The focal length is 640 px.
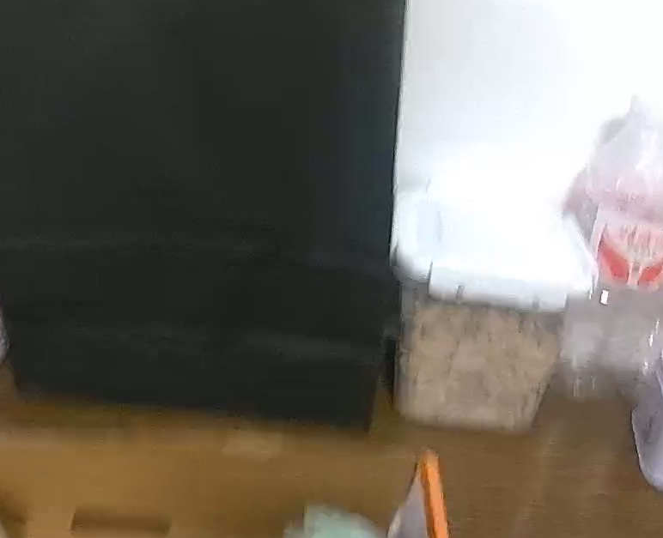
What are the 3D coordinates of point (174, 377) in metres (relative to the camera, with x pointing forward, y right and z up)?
(0.391, -0.099, -0.067)

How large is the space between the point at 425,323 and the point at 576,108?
0.575 ft

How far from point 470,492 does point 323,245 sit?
0.542 feet

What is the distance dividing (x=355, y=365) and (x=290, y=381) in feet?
0.138

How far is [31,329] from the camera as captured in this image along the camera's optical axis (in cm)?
38.5

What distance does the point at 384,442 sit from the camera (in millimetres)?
386

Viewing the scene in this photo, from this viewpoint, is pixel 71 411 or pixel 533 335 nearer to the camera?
pixel 533 335

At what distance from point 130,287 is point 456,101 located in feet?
0.757

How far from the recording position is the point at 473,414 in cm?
39.0

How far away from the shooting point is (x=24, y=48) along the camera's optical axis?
11.74 inches

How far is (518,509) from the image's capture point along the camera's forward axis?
1.120 feet

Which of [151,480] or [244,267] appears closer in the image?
[151,480]

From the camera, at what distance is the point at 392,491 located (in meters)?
0.293

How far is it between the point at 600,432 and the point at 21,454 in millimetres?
364

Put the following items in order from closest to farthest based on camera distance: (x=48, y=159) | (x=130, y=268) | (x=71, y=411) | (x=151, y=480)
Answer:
(x=151, y=480), (x=48, y=159), (x=130, y=268), (x=71, y=411)

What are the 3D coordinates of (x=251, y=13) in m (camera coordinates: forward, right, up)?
(0.280, -0.034, 0.121)

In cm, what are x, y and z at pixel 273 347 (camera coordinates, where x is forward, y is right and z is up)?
(37.2, -3.4, -4.6)

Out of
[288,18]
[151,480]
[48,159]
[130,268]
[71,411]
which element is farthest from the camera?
[71,411]

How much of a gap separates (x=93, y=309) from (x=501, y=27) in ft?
0.998

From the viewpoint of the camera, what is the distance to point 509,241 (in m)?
0.368

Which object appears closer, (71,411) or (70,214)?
(70,214)

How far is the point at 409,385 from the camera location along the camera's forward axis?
389 millimetres

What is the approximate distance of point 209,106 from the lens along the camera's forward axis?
30.5cm
